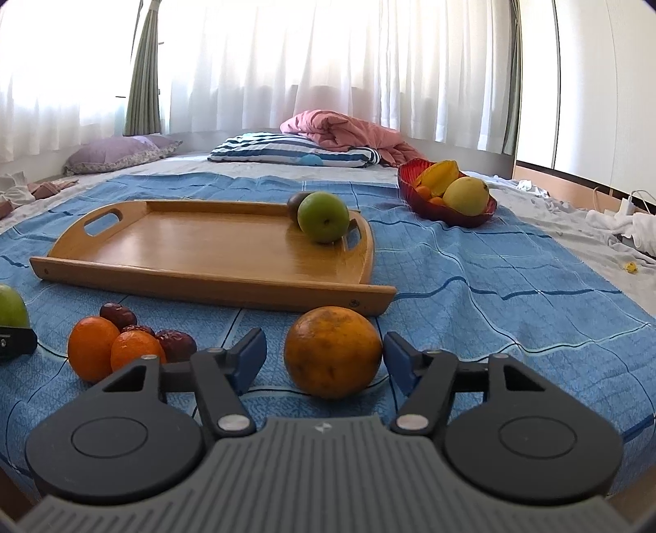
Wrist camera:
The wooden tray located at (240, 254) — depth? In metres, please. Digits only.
0.321
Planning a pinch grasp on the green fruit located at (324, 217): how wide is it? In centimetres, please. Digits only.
5.7
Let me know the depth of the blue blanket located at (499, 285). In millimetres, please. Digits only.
305
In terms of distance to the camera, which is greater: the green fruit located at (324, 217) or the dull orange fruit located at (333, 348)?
green fruit
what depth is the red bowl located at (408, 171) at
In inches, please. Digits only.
24.6
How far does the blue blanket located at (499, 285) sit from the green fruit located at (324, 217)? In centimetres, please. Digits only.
21.6
